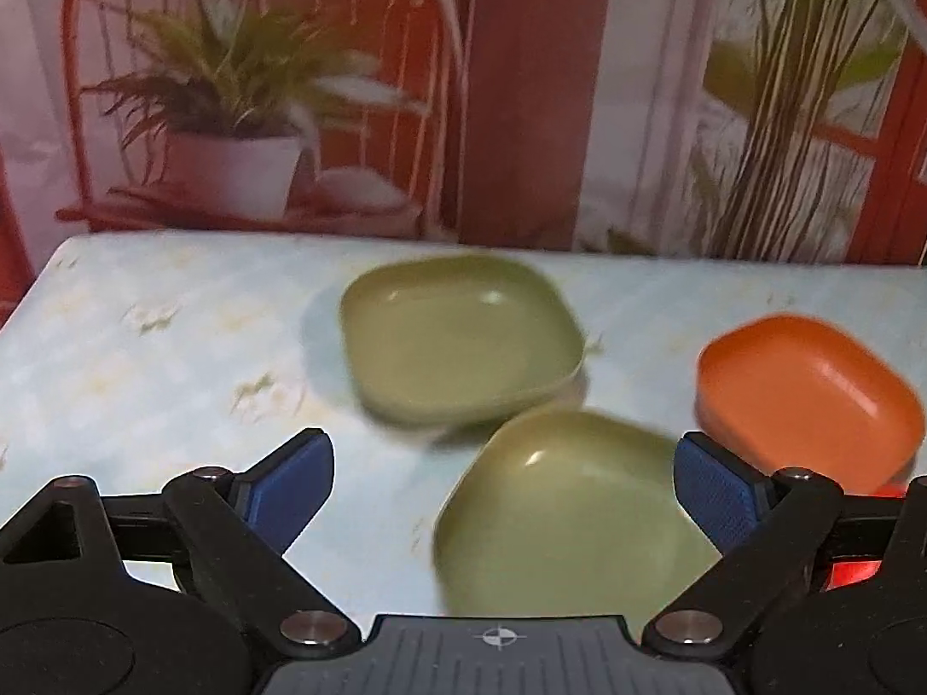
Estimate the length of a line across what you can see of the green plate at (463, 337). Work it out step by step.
Real size ≈ 14.7 cm
Opposite edges: (346, 355), (575, 322)
Apparent size = sqrt((575 - 346)^2 + (355 - 322)^2) = 231 px
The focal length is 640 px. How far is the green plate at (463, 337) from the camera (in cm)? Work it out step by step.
Depth = focal length * real size / apparent size = 640 * 14.7 / 231 = 40.7 cm
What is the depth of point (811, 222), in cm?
57.1
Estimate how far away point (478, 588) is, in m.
0.269
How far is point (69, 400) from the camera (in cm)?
34.6
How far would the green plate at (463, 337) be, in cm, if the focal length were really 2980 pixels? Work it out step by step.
Depth = focal length * real size / apparent size = 2980 * 14.7 / 231 = 189.6 cm
